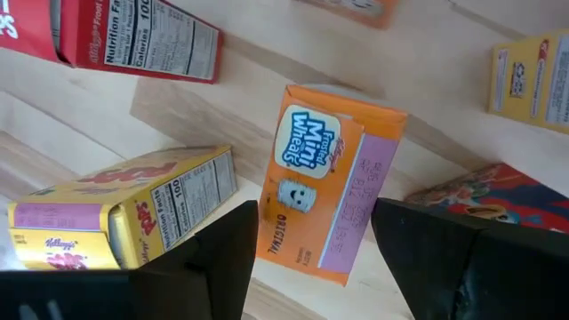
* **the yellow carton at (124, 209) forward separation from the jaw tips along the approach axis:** 2.1cm
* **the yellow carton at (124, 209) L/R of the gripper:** left
